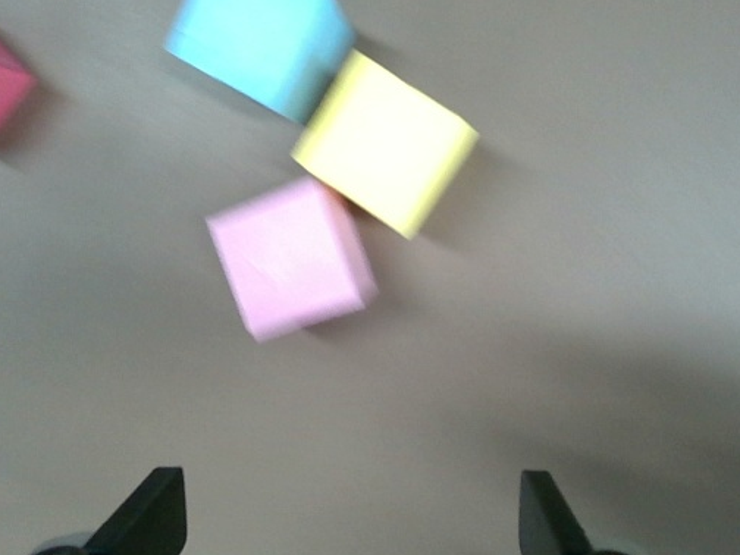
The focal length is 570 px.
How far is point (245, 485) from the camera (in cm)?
37.1
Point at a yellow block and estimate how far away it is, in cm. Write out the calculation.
Position in the image: (378, 141)
Opposite edges: (321, 103), (445, 185)
Apparent span = √((445 − 321)² + (185 − 103)²) = 149 px
Actual span ≈ 7.2 cm
Distance = focal length × actual span ÷ apparent span = 570 × 7.2 ÷ 149 = 27.5 cm
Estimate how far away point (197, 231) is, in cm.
35.1
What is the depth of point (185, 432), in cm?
37.1
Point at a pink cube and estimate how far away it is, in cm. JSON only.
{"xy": [292, 259], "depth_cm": 28.7}
